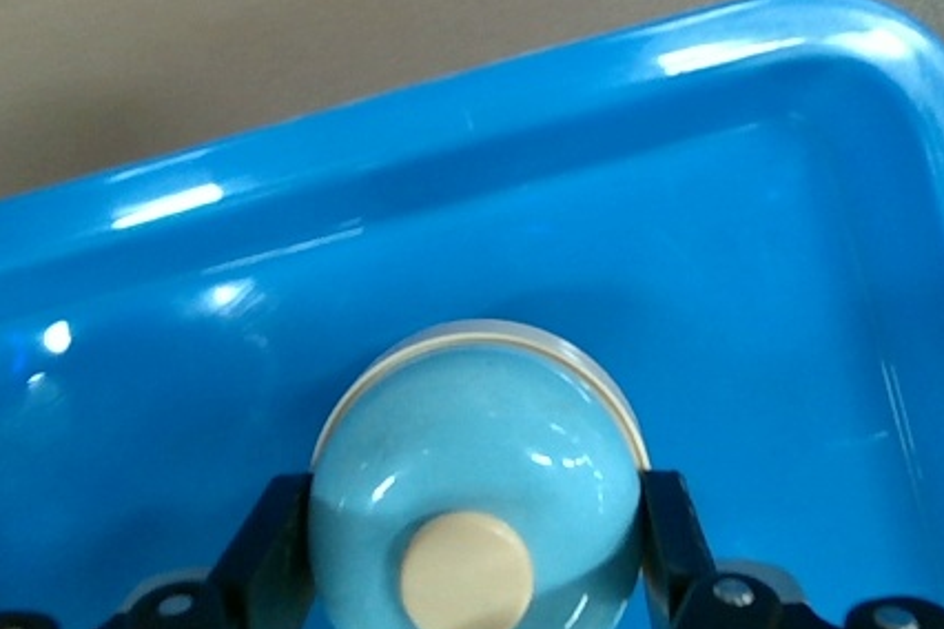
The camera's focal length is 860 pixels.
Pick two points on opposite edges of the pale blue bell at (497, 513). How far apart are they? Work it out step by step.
Real size ≈ 5.1 cm
Endpoints: (314, 502), (634, 522)
Size in pixels = √((634 - 314)² + (522 - 502)²) = 321 px
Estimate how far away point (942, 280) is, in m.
0.169
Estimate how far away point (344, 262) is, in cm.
20.1
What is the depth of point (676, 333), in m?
0.196
